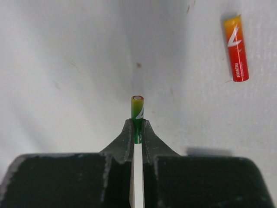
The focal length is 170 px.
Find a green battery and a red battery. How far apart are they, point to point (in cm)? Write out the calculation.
Green battery: pixel (137, 108), depth ≈ 13.4 cm
Red battery: pixel (236, 48), depth ≈ 11.1 cm
Gap across the image ≈ 7.7 cm
Depth gap = 13.4 - 11.1 = 2.3 cm
Total distance = sqrt(gap across the image^2 + depth gap^2) = sqrt(7.7^2 + 2.3^2) = 8.0 cm
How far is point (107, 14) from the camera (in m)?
0.138
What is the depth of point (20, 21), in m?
0.170
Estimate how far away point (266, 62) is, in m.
0.116
